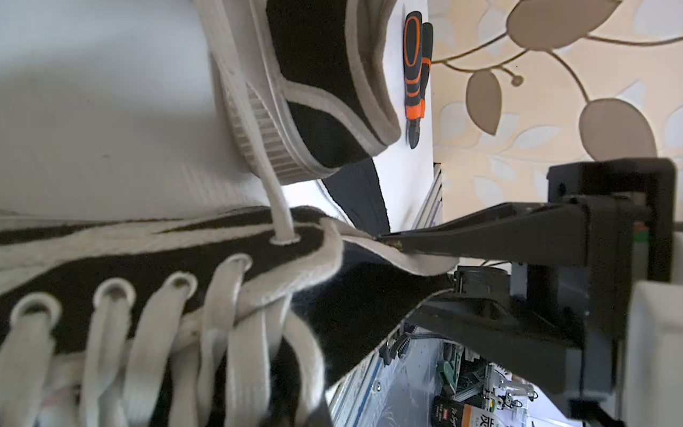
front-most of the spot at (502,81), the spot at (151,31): The spot at (151,31)
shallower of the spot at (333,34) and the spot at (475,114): The spot at (333,34)
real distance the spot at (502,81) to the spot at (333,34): 58 cm
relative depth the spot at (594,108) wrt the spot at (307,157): 43 cm
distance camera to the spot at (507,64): 62 cm
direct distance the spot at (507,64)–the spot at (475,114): 9 cm
